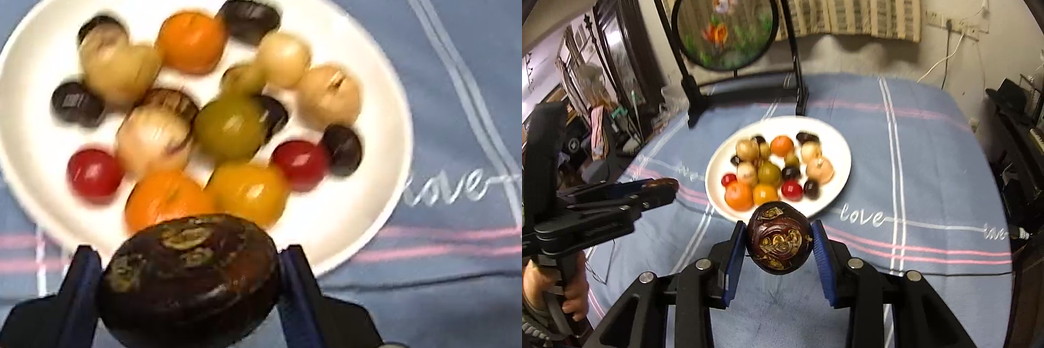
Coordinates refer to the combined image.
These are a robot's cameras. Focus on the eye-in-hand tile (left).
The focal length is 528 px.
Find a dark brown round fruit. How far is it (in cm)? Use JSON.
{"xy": [188, 287], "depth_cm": 10.3}
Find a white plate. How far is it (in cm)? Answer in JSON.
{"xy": [359, 60], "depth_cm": 35.3}
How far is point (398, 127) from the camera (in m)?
0.313
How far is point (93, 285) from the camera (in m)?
0.110
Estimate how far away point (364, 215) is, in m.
0.276
